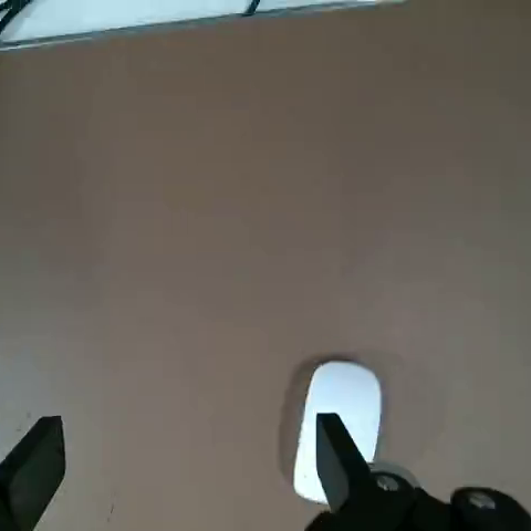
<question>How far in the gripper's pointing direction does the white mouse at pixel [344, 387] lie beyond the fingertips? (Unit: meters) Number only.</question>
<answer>0.167</answer>
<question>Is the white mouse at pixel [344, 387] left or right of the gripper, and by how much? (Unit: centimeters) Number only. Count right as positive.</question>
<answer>+10.5</answer>
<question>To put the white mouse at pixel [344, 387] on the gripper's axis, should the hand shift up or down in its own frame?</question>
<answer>down</answer>
